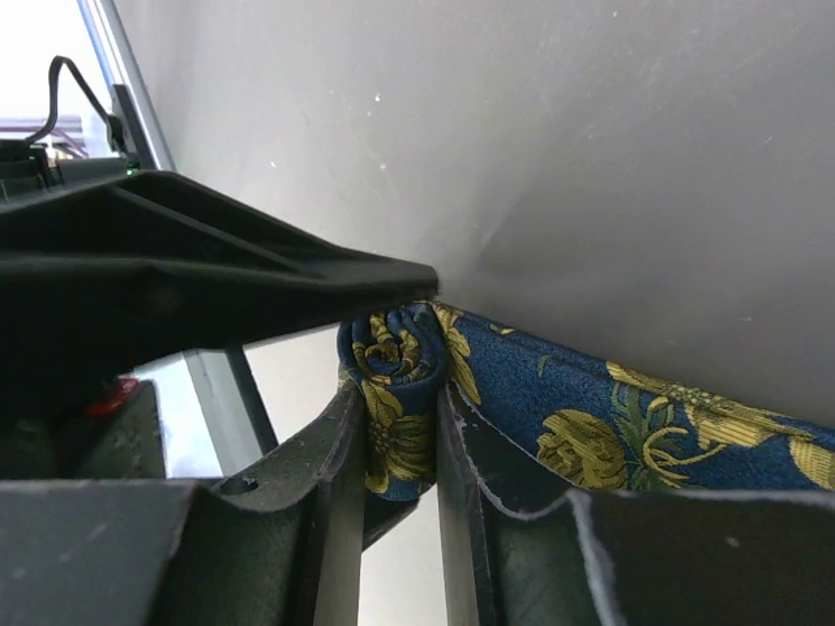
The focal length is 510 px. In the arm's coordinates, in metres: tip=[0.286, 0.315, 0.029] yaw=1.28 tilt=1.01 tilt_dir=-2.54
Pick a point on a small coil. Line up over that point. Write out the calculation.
Small coil: pixel (395, 350)
Going straight down, the gripper lands at: (445, 372)
Error right in the picture: about 0.003 m
Error up in the picture: about 0.014 m
Picture right, in the arm's axes = (cos(yaw), sin(yaw)) = (cos(1.28), sin(1.28)) = (0.287, 0.958)
Picture up, in the arm's axes = (-sin(yaw), cos(yaw)) = (-0.958, 0.287)
Move = error right * picture right + error up * picture up = 0.003 * (0.287, 0.958) + 0.014 * (-0.958, 0.287) = (-0.013, 0.007) m
New position = tip + move = (0.286, 0.315) + (-0.013, 0.007) = (0.273, 0.322) m
Length of the move = sqrt((-0.013)^2 + 0.007^2) = 0.015 m
Lined up before moving (within 0.02 m)? 0.015 < 0.02, so yes
